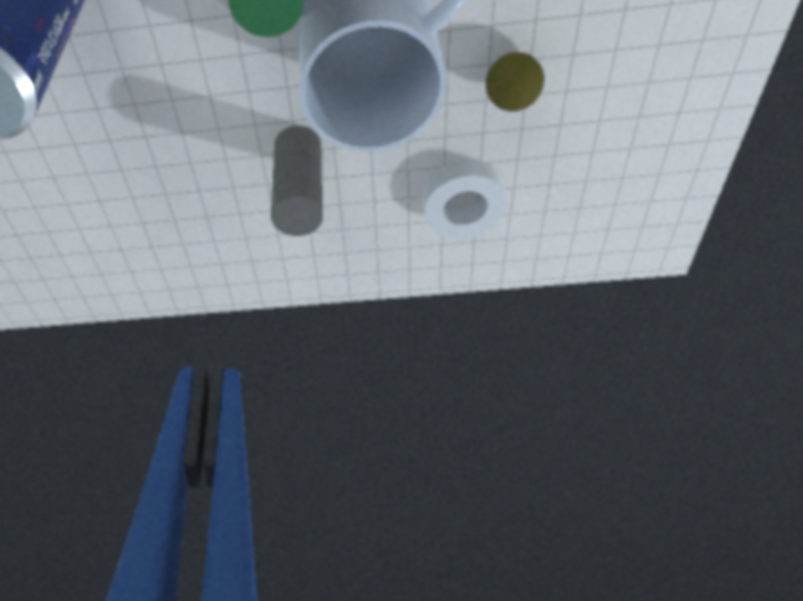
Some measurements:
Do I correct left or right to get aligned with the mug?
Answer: Hmm, right.
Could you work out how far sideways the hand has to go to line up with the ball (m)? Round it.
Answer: 0.14 meters right to line up with the ball.
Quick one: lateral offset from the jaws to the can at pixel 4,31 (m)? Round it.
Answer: About 0.11 meters left, I think.
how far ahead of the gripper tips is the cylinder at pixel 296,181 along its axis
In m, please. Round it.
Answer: About 0.27 meters.
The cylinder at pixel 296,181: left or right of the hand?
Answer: Right, that's it.
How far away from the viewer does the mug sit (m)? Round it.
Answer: About 0.44 meters.
